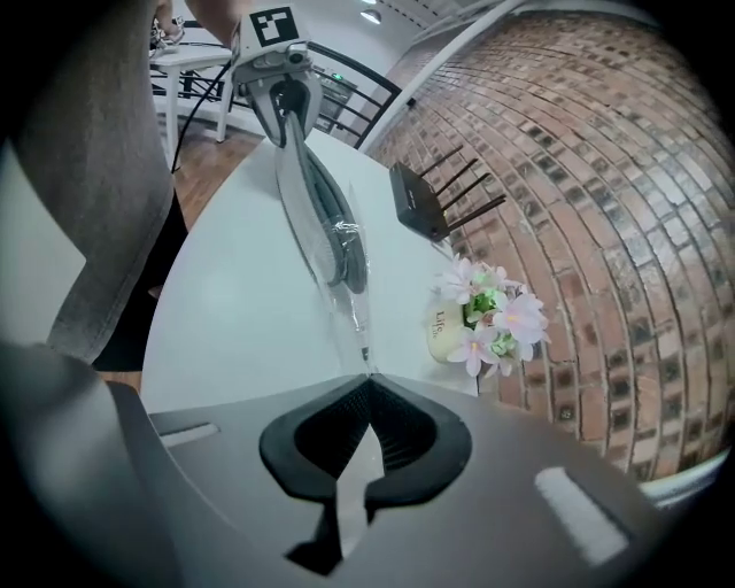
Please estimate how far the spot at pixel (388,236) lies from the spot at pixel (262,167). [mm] approximately 286 mm
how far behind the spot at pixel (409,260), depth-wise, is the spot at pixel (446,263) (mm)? approximately 99 mm
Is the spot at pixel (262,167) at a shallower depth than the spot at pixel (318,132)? yes
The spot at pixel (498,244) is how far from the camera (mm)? approximately 408 mm
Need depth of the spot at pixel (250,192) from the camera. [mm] approximately 219 mm
